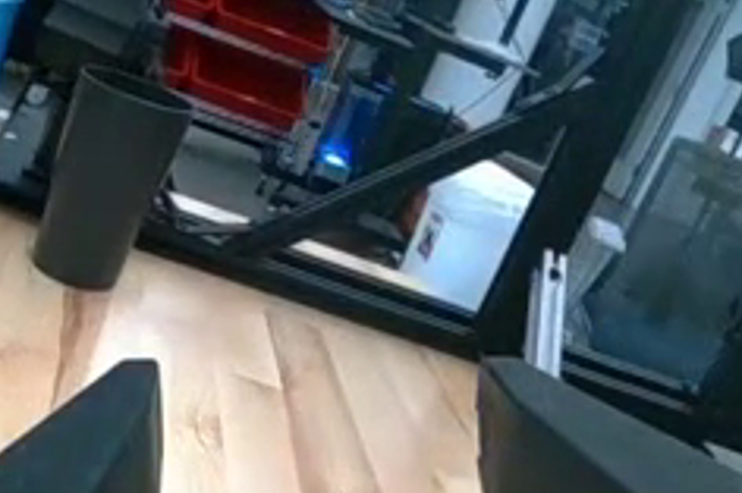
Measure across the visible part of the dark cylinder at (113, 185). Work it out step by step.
True size ≈ 6.6 cm
Opposite edges: (54, 162), (151, 200)
Apparent size = sqrt((151 - 54)^2 + (200 - 162)^2) = 104 px
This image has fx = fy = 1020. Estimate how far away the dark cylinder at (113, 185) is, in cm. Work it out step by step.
Depth = focal length * true size / apparent size = 1020 * 6.6 / 104 = 64.7 cm
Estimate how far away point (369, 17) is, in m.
4.31
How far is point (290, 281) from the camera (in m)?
0.80
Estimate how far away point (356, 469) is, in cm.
57.2
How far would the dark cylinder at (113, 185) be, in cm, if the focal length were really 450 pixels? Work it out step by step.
Depth = focal length * true size / apparent size = 450 * 6.6 / 104 = 28.6 cm
